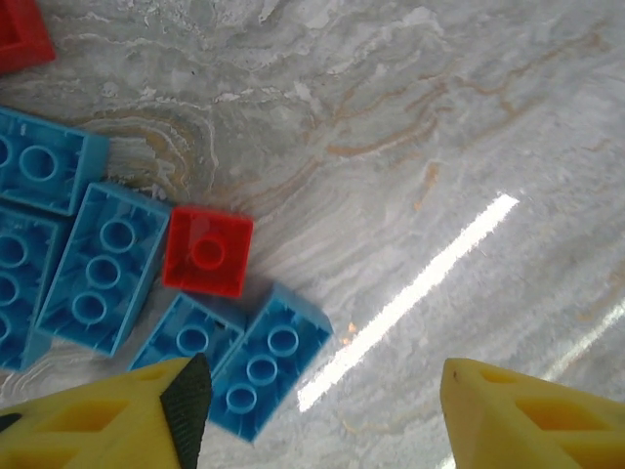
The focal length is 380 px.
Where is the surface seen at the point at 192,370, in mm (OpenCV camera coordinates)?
(-27, 30, 83)

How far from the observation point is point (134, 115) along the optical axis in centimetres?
16.2

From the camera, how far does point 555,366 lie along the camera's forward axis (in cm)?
20.6

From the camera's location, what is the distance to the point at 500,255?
191mm

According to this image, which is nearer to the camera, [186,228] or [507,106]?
[186,228]

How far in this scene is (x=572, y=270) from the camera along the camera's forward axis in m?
0.197

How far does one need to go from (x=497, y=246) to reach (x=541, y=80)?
81 millimetres

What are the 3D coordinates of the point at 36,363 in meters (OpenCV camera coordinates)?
(-0.130, 0.060, 0.175)

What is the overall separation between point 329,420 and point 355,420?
0.014 m

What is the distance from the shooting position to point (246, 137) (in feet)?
0.551

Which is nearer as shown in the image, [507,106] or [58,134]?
[58,134]

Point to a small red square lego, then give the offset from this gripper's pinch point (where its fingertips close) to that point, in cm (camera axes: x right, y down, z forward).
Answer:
(208, 252), offset (-4.5, -2.8, 6.2)

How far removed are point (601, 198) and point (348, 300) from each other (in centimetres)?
13.8

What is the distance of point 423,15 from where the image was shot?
0.167m

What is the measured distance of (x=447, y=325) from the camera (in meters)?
0.194

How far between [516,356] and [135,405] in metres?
0.196

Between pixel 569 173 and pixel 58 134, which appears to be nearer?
pixel 58 134

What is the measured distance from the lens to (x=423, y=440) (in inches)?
8.06
